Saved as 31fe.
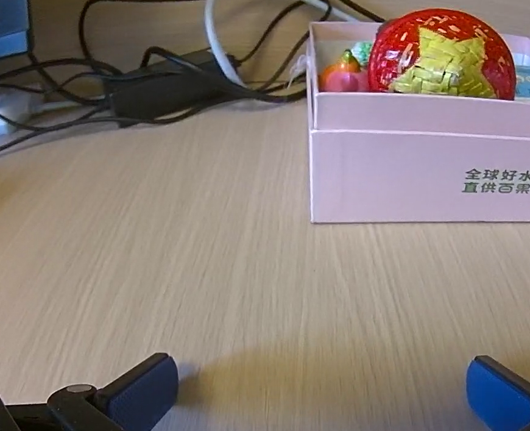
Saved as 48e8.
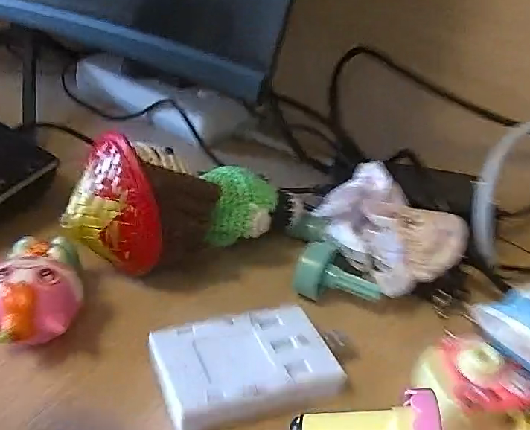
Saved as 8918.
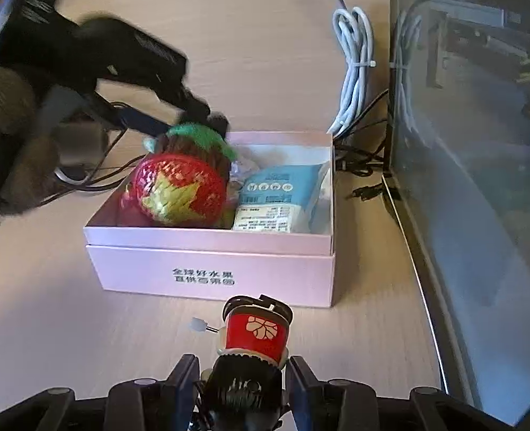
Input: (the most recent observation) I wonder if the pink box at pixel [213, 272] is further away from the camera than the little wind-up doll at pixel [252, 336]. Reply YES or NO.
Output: YES
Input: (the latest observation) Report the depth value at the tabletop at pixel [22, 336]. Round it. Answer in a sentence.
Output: The image puts the tabletop at pixel [22, 336] at a depth of 0.29 m.
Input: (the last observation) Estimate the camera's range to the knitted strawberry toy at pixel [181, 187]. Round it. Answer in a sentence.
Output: The z-distance from the camera to the knitted strawberry toy at pixel [181, 187] is 0.29 m.
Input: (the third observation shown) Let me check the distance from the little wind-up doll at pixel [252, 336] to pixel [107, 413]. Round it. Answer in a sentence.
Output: The distance from the little wind-up doll at pixel [252, 336] to pixel [107, 413] is 0.06 m.
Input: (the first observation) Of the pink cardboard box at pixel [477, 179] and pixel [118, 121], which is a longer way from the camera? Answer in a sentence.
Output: Checking the pink cardboard box at pixel [477, 179] against pixel [118, 121], the farther from the camera turns out to be pixel [118, 121].
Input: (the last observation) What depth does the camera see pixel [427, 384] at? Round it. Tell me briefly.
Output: The camera sees pixel [427, 384] at a depth of 0.24 m.
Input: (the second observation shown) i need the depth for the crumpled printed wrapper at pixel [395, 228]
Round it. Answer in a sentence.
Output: From the look of it, the crumpled printed wrapper at pixel [395, 228] is 0.28 m from the camera.
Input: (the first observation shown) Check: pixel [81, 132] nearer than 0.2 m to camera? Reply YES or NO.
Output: NO
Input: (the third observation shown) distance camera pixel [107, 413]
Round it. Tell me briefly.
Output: The scene depth at pixel [107, 413] is 0.07 m.
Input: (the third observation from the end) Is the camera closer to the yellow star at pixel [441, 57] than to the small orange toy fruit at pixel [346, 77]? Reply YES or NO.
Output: YES
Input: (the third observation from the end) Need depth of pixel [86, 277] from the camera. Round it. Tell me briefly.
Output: Pixel [86, 277] is at a depth of 0.21 m.
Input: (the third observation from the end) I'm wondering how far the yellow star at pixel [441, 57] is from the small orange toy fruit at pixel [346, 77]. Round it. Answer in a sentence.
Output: The 3D distance between the small orange toy fruit at pixel [346, 77] and the yellow star at pixel [441, 57] comes to 0.06 m.
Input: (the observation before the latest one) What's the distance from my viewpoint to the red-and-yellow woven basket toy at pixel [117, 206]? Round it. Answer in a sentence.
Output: Seen from the camera, the red-and-yellow woven basket toy at pixel [117, 206] lies at a depth of 0.26 m.
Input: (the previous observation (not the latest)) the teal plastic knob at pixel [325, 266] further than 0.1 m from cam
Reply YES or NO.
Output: YES
